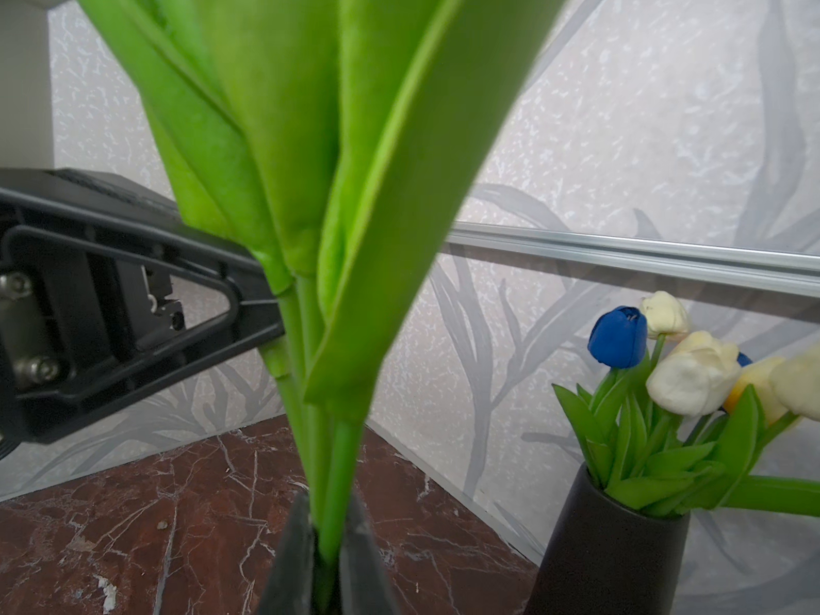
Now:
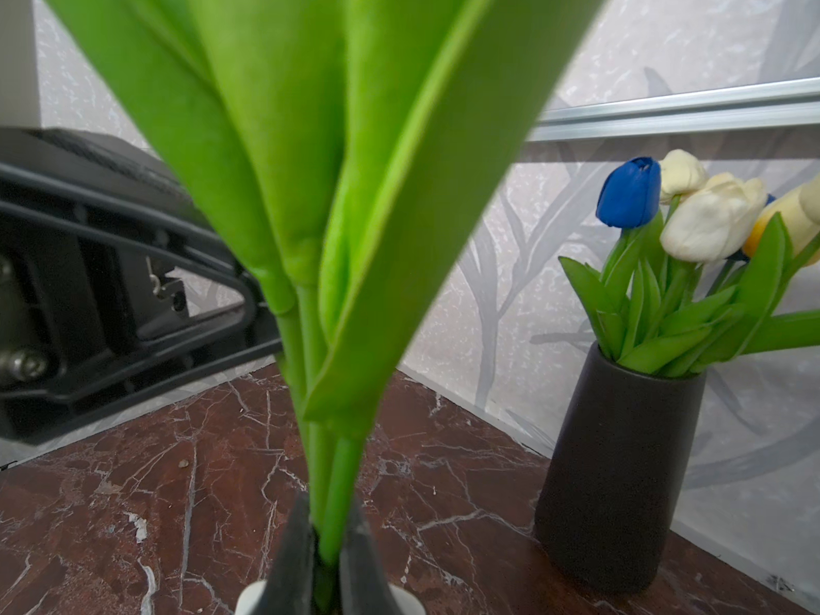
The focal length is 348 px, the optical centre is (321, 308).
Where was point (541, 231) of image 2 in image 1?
[536, 334]
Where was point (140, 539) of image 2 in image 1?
[107, 609]
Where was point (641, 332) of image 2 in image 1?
[628, 466]
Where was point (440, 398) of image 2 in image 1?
[428, 481]
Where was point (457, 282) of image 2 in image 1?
[453, 365]
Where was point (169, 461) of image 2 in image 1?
[148, 520]
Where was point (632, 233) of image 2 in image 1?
[620, 372]
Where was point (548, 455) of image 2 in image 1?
[534, 561]
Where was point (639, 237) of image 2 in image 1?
[627, 376]
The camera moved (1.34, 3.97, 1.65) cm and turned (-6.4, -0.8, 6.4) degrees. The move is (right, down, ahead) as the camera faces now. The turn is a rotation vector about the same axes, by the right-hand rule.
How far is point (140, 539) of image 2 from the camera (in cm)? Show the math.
Match in image 1: (107, 609)
Lens distortion: small, but non-square pixels can throw off triangulation
Estimated depth: about 39.8 cm
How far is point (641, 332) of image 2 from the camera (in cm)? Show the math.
Match in image 1: (628, 466)
Lens distortion: small, but non-square pixels can throw off triangulation
Estimated depth: about 26.1 cm
